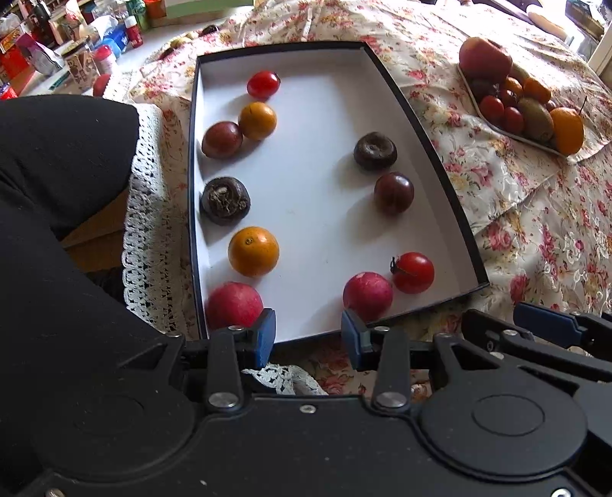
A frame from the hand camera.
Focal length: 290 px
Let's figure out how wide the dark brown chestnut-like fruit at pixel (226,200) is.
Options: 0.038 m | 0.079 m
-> 0.038 m
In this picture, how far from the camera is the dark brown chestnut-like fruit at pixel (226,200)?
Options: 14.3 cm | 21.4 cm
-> 21.4 cm
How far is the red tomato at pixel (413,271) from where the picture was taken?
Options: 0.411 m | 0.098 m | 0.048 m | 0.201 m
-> 0.201 m
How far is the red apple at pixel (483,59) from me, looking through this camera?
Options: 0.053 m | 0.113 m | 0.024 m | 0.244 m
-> 0.244 m
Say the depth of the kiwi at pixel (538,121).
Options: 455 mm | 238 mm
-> 238 mm
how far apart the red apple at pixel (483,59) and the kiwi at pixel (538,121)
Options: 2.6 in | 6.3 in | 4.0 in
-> 4.0 in
